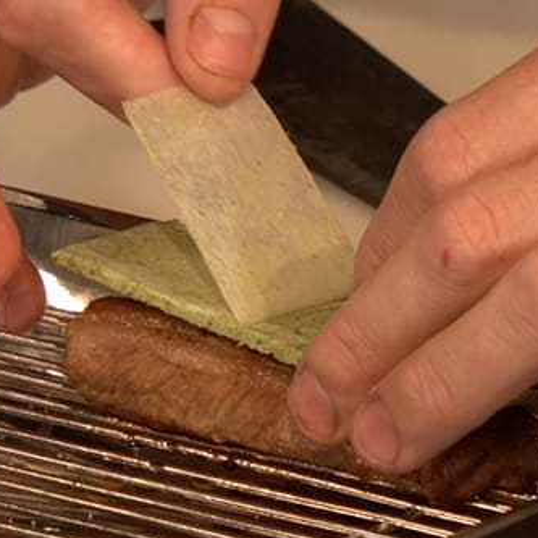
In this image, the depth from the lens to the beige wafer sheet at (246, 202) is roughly 535 mm.
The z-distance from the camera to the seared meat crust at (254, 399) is 547 mm.
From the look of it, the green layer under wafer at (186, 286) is 562 mm from the camera.
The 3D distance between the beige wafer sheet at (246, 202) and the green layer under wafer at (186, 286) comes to 36 mm.
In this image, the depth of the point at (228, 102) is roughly 537 mm.
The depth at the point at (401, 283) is 479 mm.
